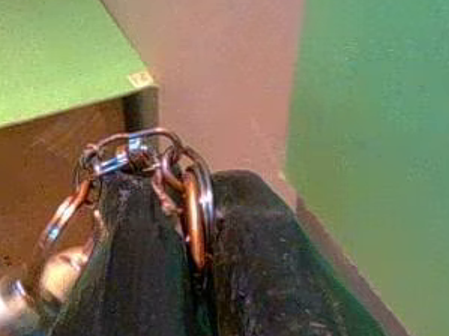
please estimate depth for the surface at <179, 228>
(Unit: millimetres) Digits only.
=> 82
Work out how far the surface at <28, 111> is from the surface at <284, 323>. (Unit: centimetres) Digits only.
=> 69.6
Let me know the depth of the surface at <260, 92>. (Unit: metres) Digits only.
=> 0.419
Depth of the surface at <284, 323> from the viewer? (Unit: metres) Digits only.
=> 0.063
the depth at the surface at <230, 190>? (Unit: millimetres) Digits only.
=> 87
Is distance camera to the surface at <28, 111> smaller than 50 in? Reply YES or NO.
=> YES
